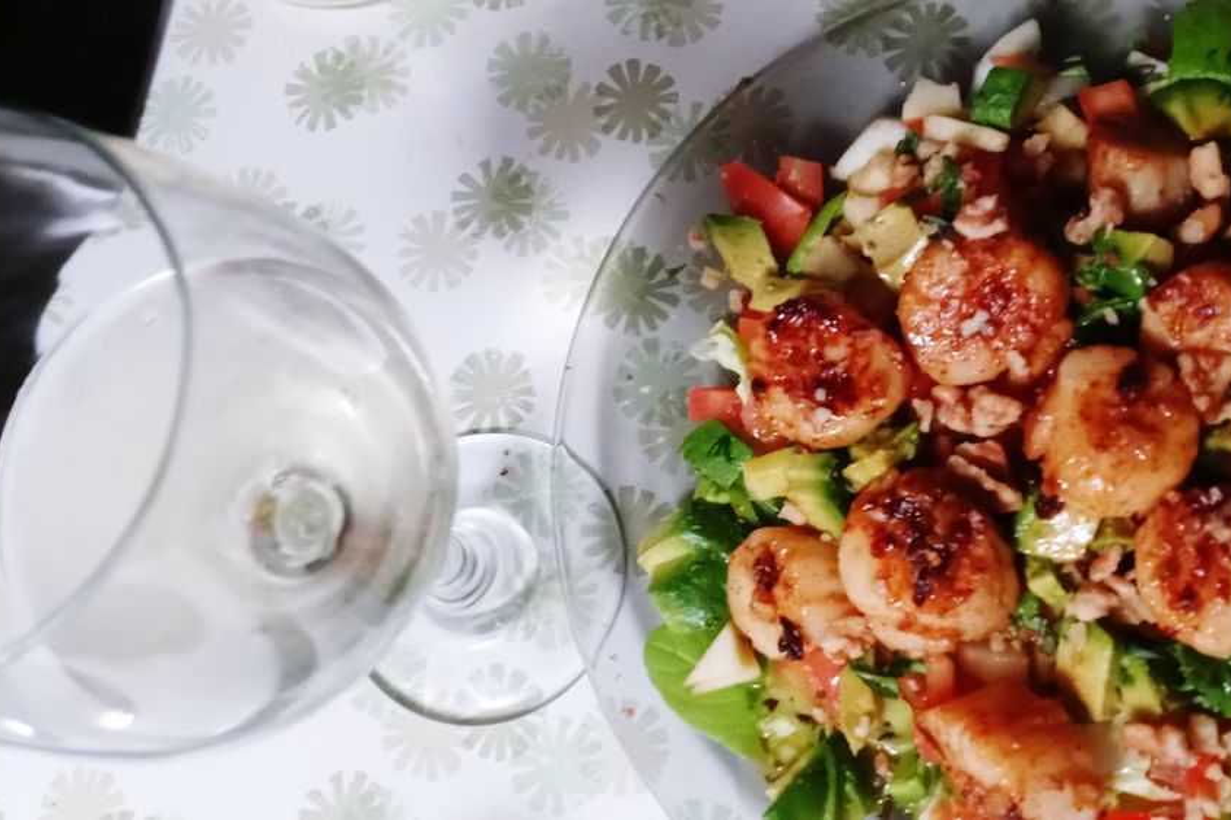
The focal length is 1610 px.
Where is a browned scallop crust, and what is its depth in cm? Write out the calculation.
Location: (926, 562)
Edges: (866, 488), (986, 635)
Apparent size = √((986 - 866)² + (635 - 488)²) = 190 px
Physical size ≈ 4.1 cm
Distance = focal length · physical size / apparent size = 1610 · 4.1 / 190 = 34.7 cm
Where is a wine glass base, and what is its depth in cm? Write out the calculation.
Location: (508, 587)
Edges: (453, 721), (565, 457)
Apparent size = √((565 - 453)² + (721 - 457)²) = 287 px
Physical size ≈ 7.5 cm
Distance = focal length · physical size / apparent size = 1610 · 7.5 / 287 = 42.1 cm
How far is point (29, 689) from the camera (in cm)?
29.0
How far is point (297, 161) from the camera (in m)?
0.446
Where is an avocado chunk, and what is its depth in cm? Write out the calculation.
Location: (751, 260)
Edges: (711, 213), (786, 299)
Apparent size = √((786 - 711)² + (299 - 213)²) = 114 px
Physical size ≈ 2.7 cm
Distance = focal length · physical size / apparent size = 1610 · 2.7 / 114 = 38.1 cm
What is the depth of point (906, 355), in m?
0.363
